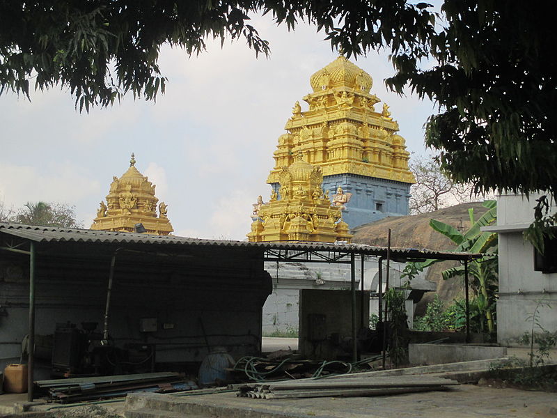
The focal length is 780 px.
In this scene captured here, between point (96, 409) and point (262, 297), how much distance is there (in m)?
6.78

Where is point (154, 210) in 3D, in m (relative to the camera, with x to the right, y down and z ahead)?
(-6.49, 0.09, 40.97)

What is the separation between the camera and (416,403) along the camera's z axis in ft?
27.1

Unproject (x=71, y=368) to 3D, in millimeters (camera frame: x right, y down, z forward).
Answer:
(-3146, 2427, 11914)

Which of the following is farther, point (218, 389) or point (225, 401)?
point (218, 389)

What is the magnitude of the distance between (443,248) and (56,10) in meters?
28.7

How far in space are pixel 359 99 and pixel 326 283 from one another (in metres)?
20.1

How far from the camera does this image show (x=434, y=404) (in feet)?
26.9

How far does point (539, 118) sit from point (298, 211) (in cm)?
2830

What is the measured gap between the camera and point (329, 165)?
4309 cm

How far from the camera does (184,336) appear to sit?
1496 cm

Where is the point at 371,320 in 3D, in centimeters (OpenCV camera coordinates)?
(267, 319, 2253)

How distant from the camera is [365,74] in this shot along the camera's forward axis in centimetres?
4588

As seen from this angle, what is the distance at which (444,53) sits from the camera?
8594mm

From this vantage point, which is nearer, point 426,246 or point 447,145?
point 447,145

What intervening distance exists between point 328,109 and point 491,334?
27.5 meters

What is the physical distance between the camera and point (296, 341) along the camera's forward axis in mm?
24406

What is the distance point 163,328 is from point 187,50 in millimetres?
6230

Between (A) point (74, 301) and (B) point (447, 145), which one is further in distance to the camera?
(A) point (74, 301)

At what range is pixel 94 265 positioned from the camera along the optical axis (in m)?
13.9

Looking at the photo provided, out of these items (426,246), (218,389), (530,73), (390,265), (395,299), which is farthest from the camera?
(426,246)

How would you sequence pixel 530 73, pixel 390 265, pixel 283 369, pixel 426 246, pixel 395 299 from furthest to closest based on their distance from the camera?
pixel 426 246
pixel 390 265
pixel 395 299
pixel 283 369
pixel 530 73

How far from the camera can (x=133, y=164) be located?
4169 centimetres
